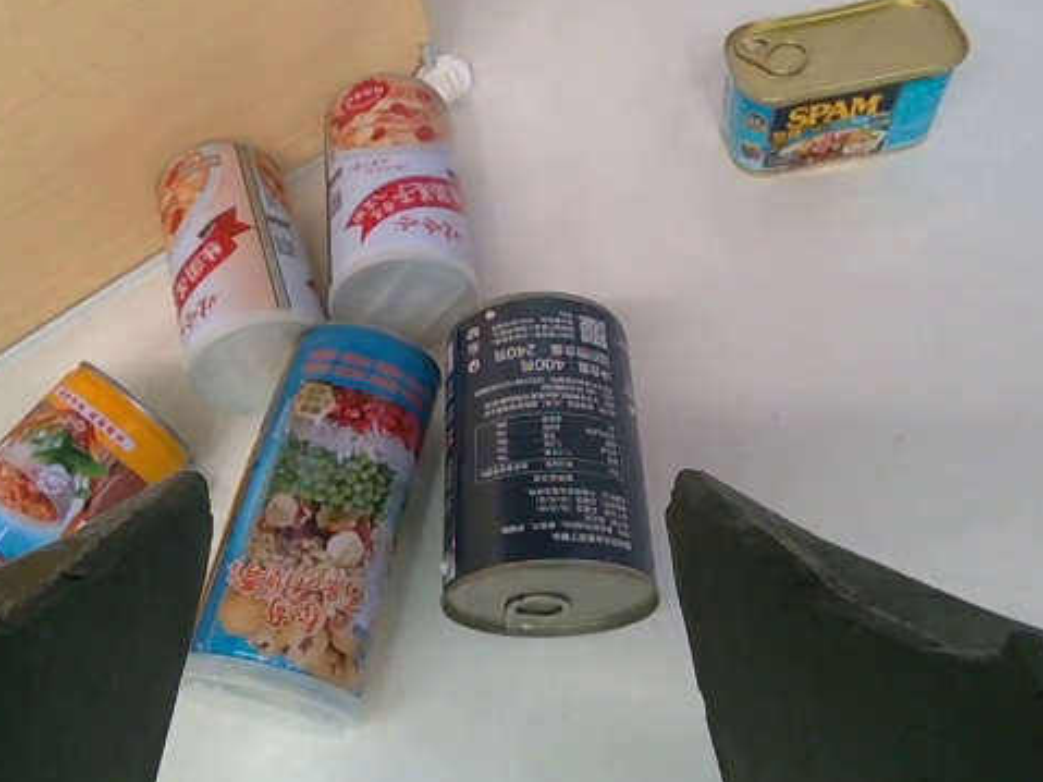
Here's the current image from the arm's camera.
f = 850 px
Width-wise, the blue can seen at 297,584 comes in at 59 millimetres.
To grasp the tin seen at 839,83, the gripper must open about 70 millimetres.
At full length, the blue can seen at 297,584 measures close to 138 millimetres.
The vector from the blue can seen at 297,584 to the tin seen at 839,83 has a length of 316 millimetres.
